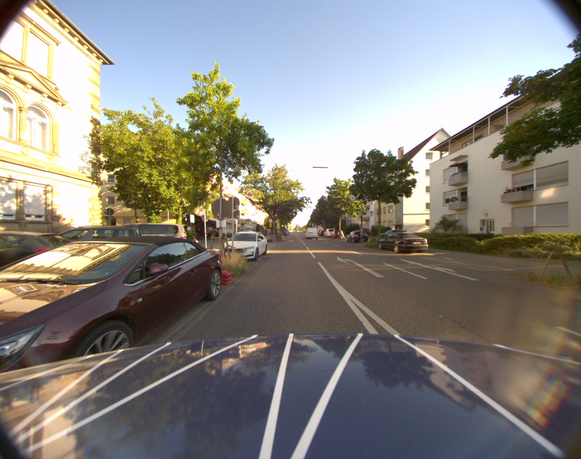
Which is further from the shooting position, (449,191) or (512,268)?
(449,191)

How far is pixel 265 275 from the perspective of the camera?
7626 millimetres

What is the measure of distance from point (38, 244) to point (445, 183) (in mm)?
33315

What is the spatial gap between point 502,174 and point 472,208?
4083mm

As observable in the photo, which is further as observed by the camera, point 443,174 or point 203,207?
point 443,174

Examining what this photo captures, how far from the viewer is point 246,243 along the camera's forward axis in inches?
407

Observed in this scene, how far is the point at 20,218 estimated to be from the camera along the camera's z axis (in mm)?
9674

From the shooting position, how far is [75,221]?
473 inches

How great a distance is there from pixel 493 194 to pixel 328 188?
19.8m

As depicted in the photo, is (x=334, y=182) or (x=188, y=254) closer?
(x=188, y=254)

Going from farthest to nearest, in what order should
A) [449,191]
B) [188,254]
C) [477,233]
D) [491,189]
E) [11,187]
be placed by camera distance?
1. [449,191]
2. [477,233]
3. [491,189]
4. [11,187]
5. [188,254]

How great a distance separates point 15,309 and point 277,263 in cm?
870

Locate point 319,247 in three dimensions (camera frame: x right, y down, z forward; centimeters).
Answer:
(250, 138, 1830)

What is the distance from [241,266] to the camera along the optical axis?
7994 millimetres

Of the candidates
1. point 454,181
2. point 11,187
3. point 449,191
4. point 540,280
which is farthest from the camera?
point 449,191

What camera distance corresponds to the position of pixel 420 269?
340 inches

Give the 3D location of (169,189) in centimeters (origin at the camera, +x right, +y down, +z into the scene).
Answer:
(-836, -291, 1393)

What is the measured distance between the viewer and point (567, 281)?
616cm

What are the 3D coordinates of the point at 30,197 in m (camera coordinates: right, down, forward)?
(-12.99, -1.72, 10.14)

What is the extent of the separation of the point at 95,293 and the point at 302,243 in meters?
21.4

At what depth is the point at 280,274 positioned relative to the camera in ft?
25.3

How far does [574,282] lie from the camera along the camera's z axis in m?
6.04

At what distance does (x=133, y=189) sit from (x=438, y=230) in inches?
1250
